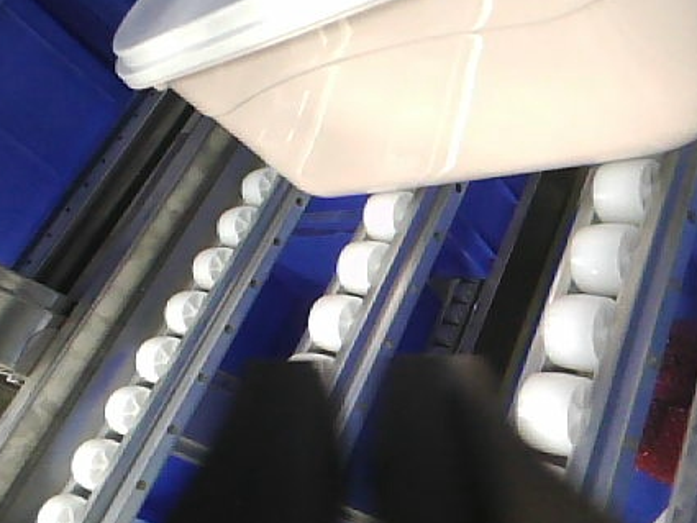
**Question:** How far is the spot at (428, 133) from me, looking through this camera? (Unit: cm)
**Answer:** 36.8 cm

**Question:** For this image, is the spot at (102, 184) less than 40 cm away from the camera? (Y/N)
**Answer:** N

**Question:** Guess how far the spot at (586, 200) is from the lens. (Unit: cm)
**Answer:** 35.1 cm

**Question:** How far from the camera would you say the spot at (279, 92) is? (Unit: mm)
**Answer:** 382 mm

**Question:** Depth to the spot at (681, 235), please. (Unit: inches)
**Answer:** 12.7 in

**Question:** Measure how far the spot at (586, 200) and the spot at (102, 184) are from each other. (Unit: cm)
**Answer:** 44.3 cm

